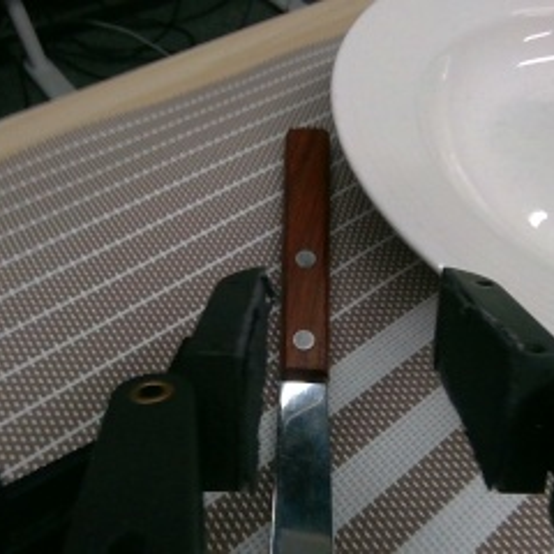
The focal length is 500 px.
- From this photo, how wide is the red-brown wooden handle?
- 1.4 cm
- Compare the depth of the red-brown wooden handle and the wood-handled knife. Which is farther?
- the red-brown wooden handle
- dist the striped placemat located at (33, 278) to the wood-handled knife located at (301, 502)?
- 10.6 cm
